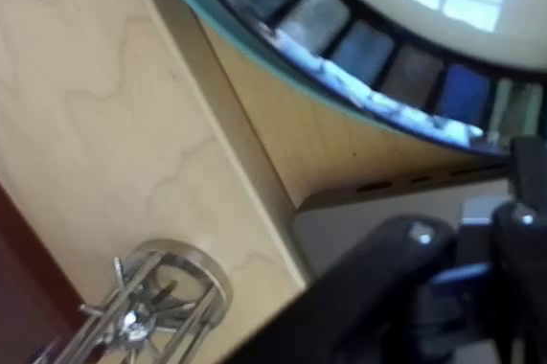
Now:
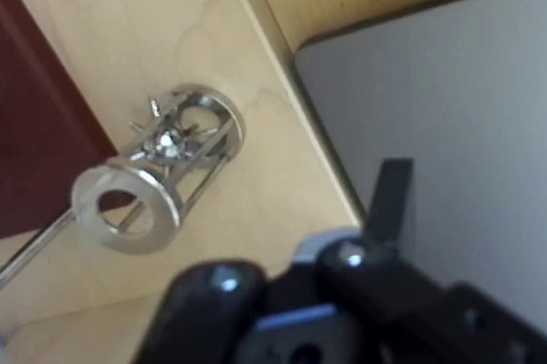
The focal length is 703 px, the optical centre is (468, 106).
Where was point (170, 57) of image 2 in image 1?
[142, 209]
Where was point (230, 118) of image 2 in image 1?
[213, 285]
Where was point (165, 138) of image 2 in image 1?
[130, 317]
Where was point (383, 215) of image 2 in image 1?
on the gripper
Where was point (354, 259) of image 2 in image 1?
on the gripper
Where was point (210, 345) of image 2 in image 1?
on the gripper
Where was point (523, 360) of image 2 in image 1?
on the gripper
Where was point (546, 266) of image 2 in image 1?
out of view
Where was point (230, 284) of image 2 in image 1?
on the gripper
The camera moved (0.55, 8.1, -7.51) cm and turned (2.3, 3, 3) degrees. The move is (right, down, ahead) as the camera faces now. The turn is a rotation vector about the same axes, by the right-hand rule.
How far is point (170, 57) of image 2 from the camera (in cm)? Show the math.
Same point in image 1: (142, 209)
Lens distortion: small
Corrected for the turn = (142, 209) rotated by (-2.3, -3, -3) degrees = (100, 260)
Disparity in y = 260 − 57 = 203 px
Pixels from centre = 260 − 106 = 154 px
Depth = (focal length × move down − pixels from centre × move ahead) ÷ disparity = (703 × 8.1 − 154 × (-7.51)) ÷ 203 = (5694.3 − (-1156.54)) ÷ 203 = 6850.84 ÷ 203 = 33.7 cm
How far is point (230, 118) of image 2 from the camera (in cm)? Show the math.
Same point in image 1: (213, 285)
Lens distortion: small
Corrected for the turn = (213, 285) rotated by (-2.3, -3, -3) degrees = (178, 334)
Disparity in y = 334 − 118 = 216 px
Pixels from centre = 334 − 106 = 228 px
Depth = (focal length × move down − pixels from centre × move ahead) ÷ disparity = (703 × 8.1 − 228 × (-7.51)) ÷ 216 = (5694.3 − (-1712.28)) ÷ 216 = 7406.58 ÷ 216 = 34.3 cm
